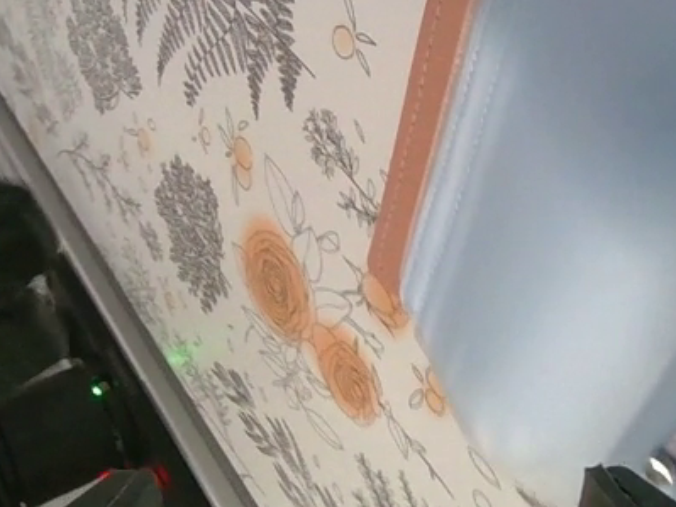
<question>For pixel 322,87 and pixel 324,358, which is farther from the camera? Tell me briefly.</question>
<answer>I'd go with pixel 324,358.</answer>
<question>How far away does pixel 354,183 sit from the point where this was shot (centimetres)? Round it. Tell me briefly.</question>
<answer>19 cm, roughly.</answer>
<question>How far is pixel 244,243 to pixel 354,183 (centimetres)? Round it. Tell me briefly.</question>
<answer>I'd say 7 cm.</answer>
<question>Which of pixel 549,182 and pixel 373,68 is at the greater distance from the camera? Tell me briefly.</question>
<answer>That's pixel 373,68.</answer>
<question>Give me the range from the camera to pixel 563,451. In centimetres, please. Round it. Tell me briefly.</question>
<answer>It's about 14 cm away.</answer>
<question>How far back from the lens is pixel 244,243 (centimetres)? Round it. Tell me briefly.</question>
<answer>25 cm from the camera.</answer>
<question>What distance separates pixel 373,68 from pixel 324,358 (centimetres)? Round it. Tell me briefly.</question>
<answer>Estimated: 10 cm.</answer>
